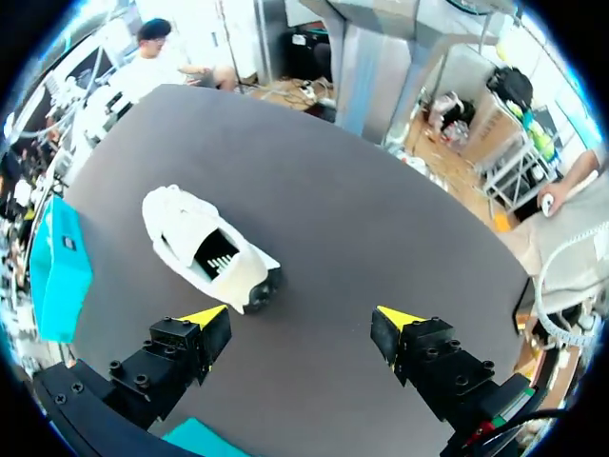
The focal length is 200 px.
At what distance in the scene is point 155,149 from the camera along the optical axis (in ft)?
1.336

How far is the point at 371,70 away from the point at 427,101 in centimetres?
179.1

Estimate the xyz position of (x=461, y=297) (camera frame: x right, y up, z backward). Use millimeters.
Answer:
(292, -118, -270)

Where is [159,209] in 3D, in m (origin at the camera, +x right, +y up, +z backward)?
(-0.210, 0.034, -0.239)

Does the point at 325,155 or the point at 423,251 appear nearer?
the point at 423,251

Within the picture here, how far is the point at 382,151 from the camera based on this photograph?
1.233 ft

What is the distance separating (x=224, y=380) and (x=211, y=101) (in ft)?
2.232

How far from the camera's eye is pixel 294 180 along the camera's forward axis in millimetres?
352

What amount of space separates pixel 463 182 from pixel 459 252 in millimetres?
1510

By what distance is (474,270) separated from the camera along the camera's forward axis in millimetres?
285

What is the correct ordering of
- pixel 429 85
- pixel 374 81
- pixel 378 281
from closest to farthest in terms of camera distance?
pixel 378 281 < pixel 374 81 < pixel 429 85

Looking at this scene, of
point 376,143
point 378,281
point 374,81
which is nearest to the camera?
point 378,281

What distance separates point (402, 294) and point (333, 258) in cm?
12.8

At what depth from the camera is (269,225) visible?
323 millimetres

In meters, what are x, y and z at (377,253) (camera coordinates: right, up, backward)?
(0.118, -0.033, -0.304)

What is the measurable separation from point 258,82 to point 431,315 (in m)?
2.320

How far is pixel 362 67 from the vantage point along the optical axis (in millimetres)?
439

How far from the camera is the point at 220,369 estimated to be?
0.788 ft

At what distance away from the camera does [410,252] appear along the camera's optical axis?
0.303 metres

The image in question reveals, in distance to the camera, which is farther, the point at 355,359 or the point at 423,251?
the point at 423,251

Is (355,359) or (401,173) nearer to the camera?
(355,359)

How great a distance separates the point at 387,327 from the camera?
89 millimetres

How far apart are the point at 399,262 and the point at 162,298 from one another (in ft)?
1.343
